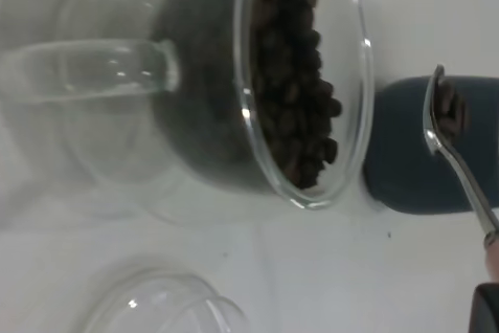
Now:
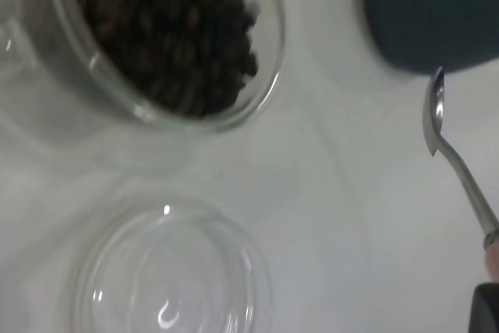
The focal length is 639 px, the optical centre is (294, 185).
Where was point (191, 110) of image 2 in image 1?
[292, 177]
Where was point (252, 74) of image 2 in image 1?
[330, 161]
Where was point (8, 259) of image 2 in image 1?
[23, 293]
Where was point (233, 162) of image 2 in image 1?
[238, 248]
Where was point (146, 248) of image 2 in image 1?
[148, 316]
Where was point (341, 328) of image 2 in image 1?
out of view
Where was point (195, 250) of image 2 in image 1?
[189, 330]
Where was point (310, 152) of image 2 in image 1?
[299, 256]
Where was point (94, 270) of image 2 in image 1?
[97, 328]
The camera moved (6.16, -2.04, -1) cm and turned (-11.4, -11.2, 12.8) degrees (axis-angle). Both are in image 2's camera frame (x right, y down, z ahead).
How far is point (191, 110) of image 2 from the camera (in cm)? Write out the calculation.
In image 1: (292, 177)
Lens distortion: small
With the camera's turn undone = (292, 177) rotated by (11.4, 11.2, -12.8) degrees = (403, 33)
Disparity in x = 403 - 191 = 212 px
Pixels from centre = 403 - 294 = 109 px
Depth = (focal length * move right - pixels from centre * move ahead) / disparity = (639 * 6.16 - 109 * (-1)) / 212 = (3936.24 - (-109)) / 212 = 4045.24 / 212 = 19.1 cm
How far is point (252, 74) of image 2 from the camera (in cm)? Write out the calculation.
In image 1: (330, 161)
Lens distortion: small
With the camera's turn undone = (330, 161) rotated by (11.4, 11.2, -12.8) degrees = (439, 6)
Disparity in x = 439 - 252 = 187 px
Pixels from centre = 439 - 294 = 145 px
Depth = (focal length * move right - pixels from centre * move ahead) / disparity = (639 * 6.16 - 145 * (-1)) / 187 = (3936.24 - (-145)) / 187 = 4081.24 / 187 = 21.8 cm
